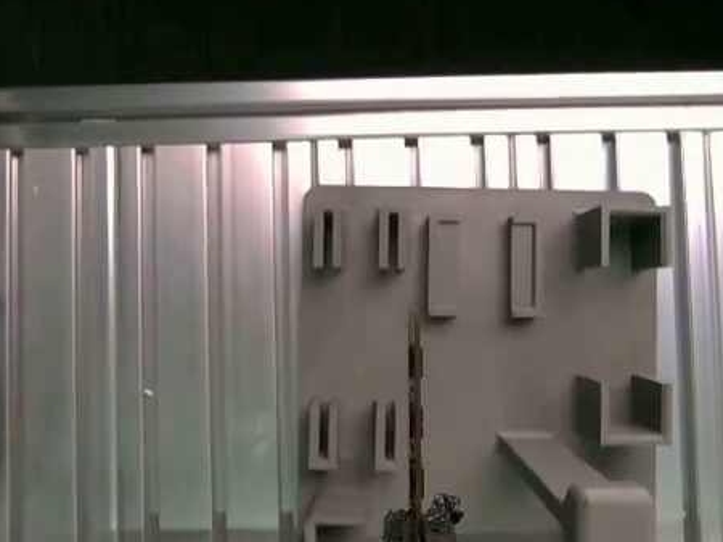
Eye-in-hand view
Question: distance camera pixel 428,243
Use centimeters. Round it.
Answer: 36

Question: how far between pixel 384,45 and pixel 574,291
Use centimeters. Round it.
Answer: 93

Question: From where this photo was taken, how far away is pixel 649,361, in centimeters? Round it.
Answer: 37

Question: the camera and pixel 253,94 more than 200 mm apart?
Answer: Yes.

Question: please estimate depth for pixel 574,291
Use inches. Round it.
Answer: 14

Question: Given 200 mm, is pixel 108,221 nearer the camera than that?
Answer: No.

